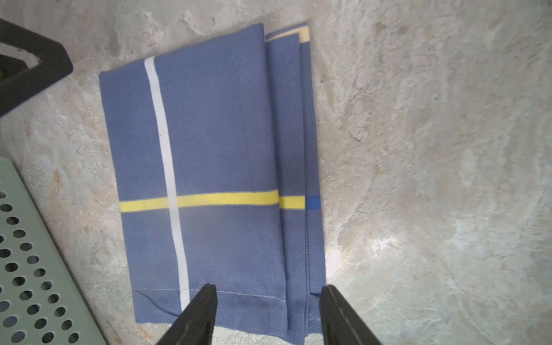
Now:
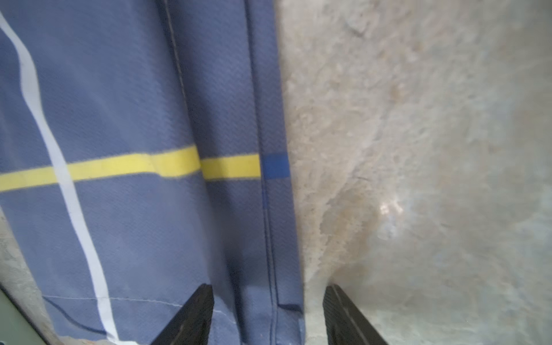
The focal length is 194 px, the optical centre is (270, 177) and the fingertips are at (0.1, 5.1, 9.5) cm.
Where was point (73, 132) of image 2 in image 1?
[189, 177]
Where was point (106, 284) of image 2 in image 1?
[188, 279]
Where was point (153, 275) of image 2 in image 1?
[223, 272]
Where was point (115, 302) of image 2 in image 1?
[193, 293]
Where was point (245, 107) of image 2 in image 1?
[299, 170]
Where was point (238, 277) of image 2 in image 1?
[286, 273]
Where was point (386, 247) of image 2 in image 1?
[378, 254]
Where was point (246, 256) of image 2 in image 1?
[292, 258]
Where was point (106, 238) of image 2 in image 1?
[194, 246]
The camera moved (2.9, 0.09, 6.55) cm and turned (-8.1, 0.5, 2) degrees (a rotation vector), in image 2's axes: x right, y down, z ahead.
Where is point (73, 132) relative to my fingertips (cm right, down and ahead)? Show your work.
In image 1: (189, 177)
Lens distortion: small
With the camera's turn undone = (189, 177) rotated by (8.1, -0.5, -2) degrees = (186, 152)
Shift in x = 186 - 73 = 113 px
Pixels from centre = 186 - 270 = -84 px
Depth = (focal length × move right - pixels from centre × move ahead) / shift = (194 × 2.9 - (-84) × 6.55) / 113 = (562.6 - (-550.2)) / 113 = 1112.8 / 113 = 9.8 cm
Right of the camera = (x - centre x) × depth / focal length = (73 - 270) × 9.8 / 194 = -10.0 cm
Down from the camera = (y - centre y) × depth / focal length = (132 - 177) × 9.8 / 194 = -2.3 cm
From the fingertips = (right, down, depth) - fingertips = (-10.0, -2.3, 9.8) - (0.1, 5.1, 9.5) = (-10.1, -7.4, 0.3) cm
Would the fingertips close on that exact spot? no
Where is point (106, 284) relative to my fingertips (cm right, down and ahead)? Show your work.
In image 1: (188, 279)
Lens distortion: small
With the camera's turn undone = (188, 279) rotated by (8.1, -0.5, -2) degrees = (194, 249)
Shift in x = 194 - 106 = 88 px
Pixels from centre = 194 - 270 = -76 px
Depth = (focal length × move right - pixels from centre × move ahead) / shift = (194 × 2.9 - (-76) × 6.55) / 88 = (562.6 - (-497.8)) / 88 = 1060.4 / 88 = 12.1 cm
Right of the camera ≈ -10.3 cm
Down from the camera ≈ 6.3 cm
From the fingertips = (right, down, depth) - fingertips = (-10.3, 6.3, 12.1) - (0.1, 5.1, 9.5) = (-10.4, 1.2, 2.6) cm
Would the fingertips close on that exact spot? no
